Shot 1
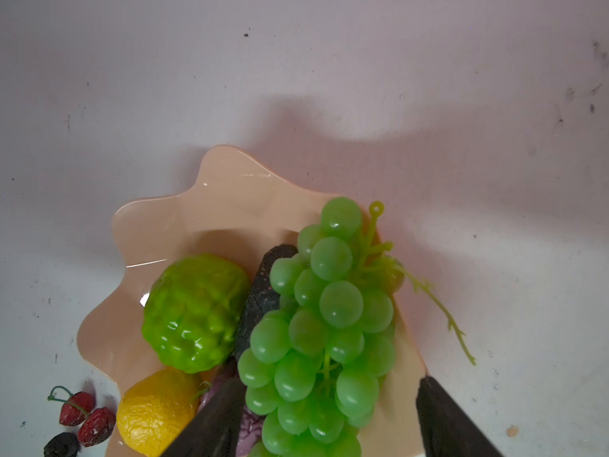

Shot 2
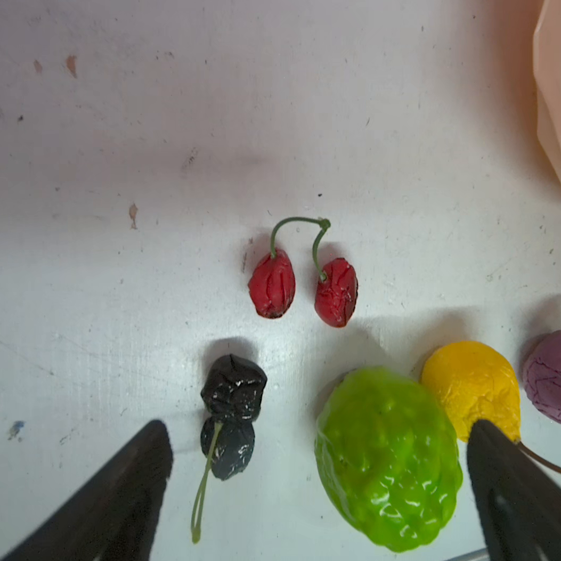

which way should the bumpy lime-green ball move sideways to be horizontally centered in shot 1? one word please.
right
